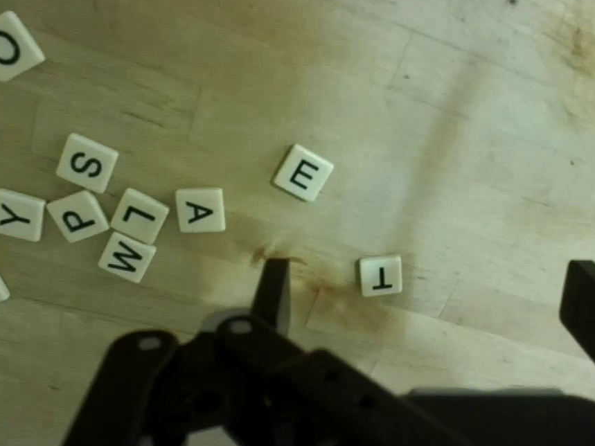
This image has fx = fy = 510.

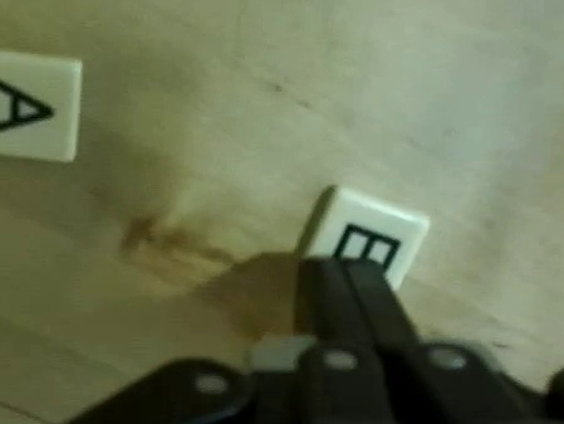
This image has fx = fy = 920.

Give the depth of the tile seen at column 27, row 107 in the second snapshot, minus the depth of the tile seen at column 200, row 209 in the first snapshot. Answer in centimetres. -5.3 centimeters
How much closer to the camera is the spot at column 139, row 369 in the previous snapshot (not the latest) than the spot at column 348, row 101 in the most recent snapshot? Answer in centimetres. 6.8 centimeters
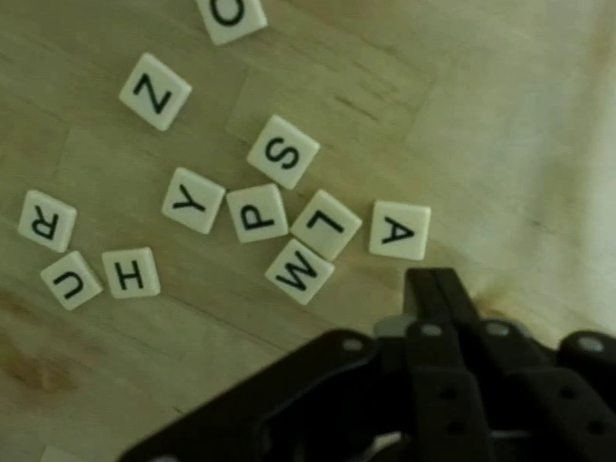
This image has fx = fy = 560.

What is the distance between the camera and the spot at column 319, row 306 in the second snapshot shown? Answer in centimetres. 14.8 centimeters
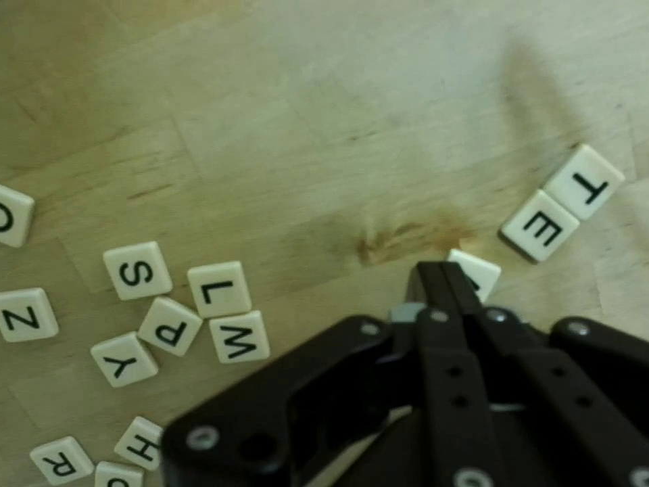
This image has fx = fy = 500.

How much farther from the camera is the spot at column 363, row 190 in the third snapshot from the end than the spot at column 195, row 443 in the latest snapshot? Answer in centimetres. 9.1 centimeters
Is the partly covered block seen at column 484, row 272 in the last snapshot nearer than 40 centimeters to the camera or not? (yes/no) yes
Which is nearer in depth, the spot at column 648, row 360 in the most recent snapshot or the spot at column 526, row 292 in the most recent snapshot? the spot at column 648, row 360 in the most recent snapshot
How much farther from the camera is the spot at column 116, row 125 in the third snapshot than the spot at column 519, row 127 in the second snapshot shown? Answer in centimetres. 2.9 centimeters
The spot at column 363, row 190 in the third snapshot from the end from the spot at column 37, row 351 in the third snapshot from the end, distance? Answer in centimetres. 7.3 centimeters
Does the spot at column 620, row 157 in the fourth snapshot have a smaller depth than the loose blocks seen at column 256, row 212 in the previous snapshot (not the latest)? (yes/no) yes
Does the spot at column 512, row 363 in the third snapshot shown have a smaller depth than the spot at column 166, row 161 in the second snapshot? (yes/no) yes
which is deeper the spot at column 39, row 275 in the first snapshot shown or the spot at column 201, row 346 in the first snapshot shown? the spot at column 39, row 275 in the first snapshot shown
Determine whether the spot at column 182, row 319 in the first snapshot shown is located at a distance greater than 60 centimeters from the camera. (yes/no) no
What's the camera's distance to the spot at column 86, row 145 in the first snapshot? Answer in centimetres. 20.2 centimeters
